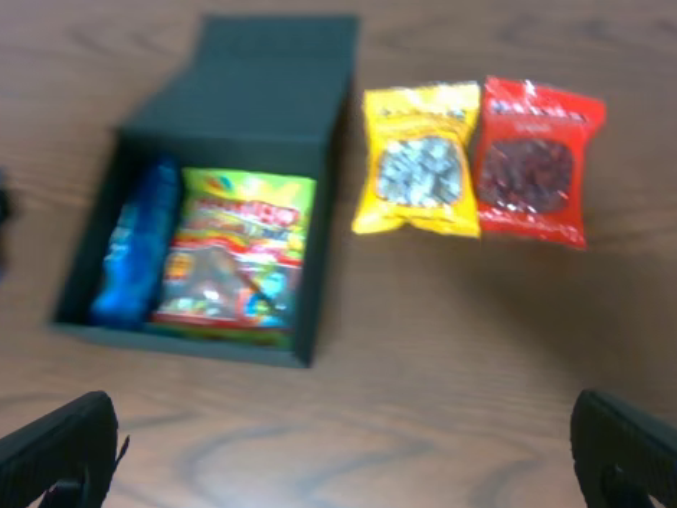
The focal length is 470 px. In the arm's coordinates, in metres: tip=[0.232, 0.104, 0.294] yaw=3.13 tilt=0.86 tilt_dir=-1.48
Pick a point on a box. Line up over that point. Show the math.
Box: at (247, 112)
Spot straight below the gripper: (386, 459)
Gap right in the image ≈ -0.116 m
Gap up in the image ≈ 0.299 m
Image right, in the arm's axes = (cos(yaw), sin(yaw)) = (cos(3.13), sin(3.13)) = (-1.000, 0.012)
Image up, in the arm's axes = (-sin(yaw), cos(yaw)) = (-0.012, -1.000)
Move = gap right × image right + gap up × image up = -0.116 × (-1.000, 0.012) + 0.299 × (-0.012, -1.000) = (0.112, -0.300) m
New position = tip + move = (0.232, 0.104) + (0.112, -0.300) = (0.344, -0.196) m
Distance to move = √(0.112² + (-0.300)²) = 0.320 m
Lined up to begin with (within 0.02 m)? 0.320 ≥ 0.02, so no
